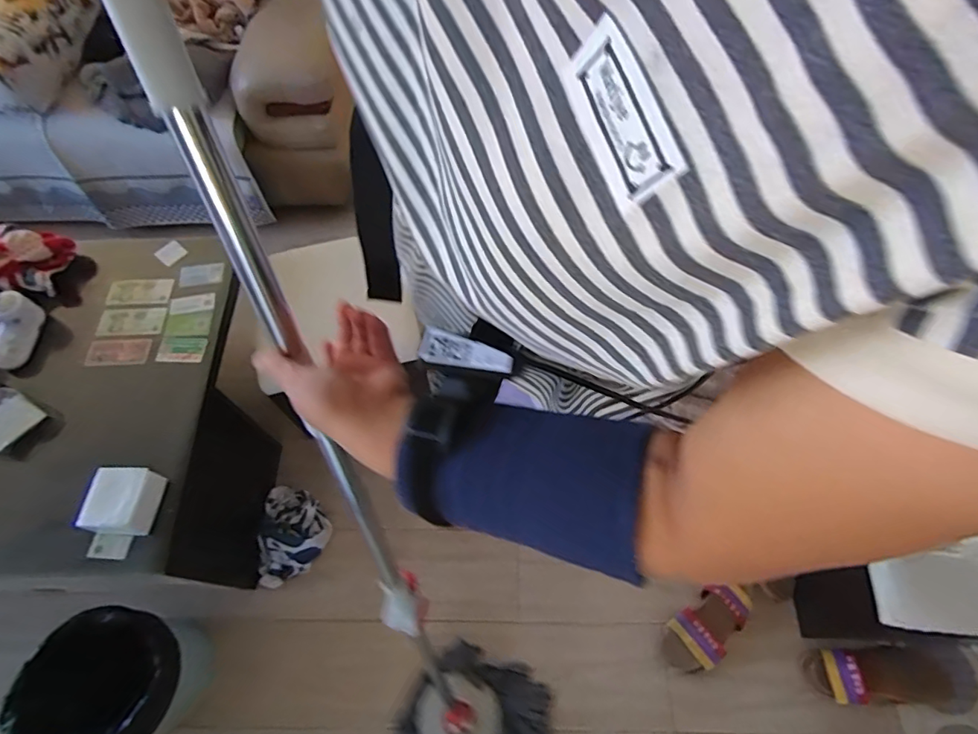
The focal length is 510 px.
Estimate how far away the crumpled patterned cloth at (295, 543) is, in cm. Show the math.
Opposite edges: (277, 485), (277, 588)
Physical size ~ 24.4 cm
Size in pixels = 588 - 485 = 103 px
Distance = focal length * physical size / size in pixels = 510 * 24.4 / 103 = 120.8 cm
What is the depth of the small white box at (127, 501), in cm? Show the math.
Opposite edges: (75, 525), (168, 480)
Physical size ~ 17.2 cm
Size in pixels = sqrt((168 - 75)**2 + (525 - 480)**2) = 103 px
Distance = focal length * physical size / size in pixels = 510 * 17.2 / 103 = 85.2 cm
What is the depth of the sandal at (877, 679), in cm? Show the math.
Opposite edges: (804, 675), (951, 677)
Physical size ~ 30.6 cm
Size in pixels = sqrt((951 - 804)**2 + (677 - 675)**2) = 147 px
Distance = focal length * physical size / size in pixels = 510 * 30.6 / 147 = 106.2 cm
